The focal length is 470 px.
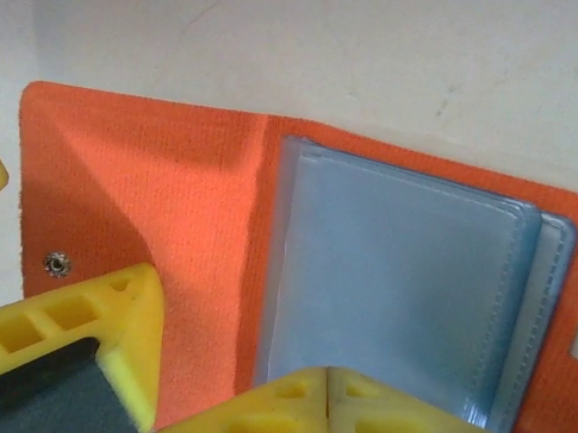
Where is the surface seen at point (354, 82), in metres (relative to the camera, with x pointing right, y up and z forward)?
(0.016, 0.032, 0.111)

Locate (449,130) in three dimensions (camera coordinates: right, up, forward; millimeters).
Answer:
(33, 18, 95)

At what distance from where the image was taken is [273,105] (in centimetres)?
13.1

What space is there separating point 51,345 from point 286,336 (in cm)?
5.6

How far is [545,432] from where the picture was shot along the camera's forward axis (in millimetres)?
88

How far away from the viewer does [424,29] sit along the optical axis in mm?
96

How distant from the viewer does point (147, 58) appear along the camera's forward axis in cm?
17.4

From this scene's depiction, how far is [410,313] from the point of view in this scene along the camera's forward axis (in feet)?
0.333

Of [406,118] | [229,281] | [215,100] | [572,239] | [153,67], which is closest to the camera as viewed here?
[572,239]

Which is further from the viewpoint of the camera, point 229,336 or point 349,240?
point 229,336

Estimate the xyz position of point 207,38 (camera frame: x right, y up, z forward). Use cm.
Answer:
(-2.5, 5.5, 14.7)

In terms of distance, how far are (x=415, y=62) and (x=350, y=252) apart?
1.76 inches

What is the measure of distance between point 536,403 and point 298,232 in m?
0.065

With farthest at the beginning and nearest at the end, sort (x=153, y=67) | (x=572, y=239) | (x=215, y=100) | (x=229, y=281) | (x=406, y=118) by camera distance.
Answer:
1. (x=153, y=67)
2. (x=215, y=100)
3. (x=229, y=281)
4. (x=406, y=118)
5. (x=572, y=239)

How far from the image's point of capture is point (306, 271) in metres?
0.118

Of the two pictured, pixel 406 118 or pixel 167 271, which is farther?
pixel 167 271

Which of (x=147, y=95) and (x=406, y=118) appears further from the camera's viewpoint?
(x=147, y=95)

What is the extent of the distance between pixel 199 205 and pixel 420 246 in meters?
0.059

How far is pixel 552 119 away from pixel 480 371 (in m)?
0.051

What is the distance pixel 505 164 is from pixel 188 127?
7.5cm

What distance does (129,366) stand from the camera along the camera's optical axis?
0.102 meters

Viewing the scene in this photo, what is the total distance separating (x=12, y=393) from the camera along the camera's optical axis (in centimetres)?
8.3

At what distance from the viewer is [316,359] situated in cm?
12.0
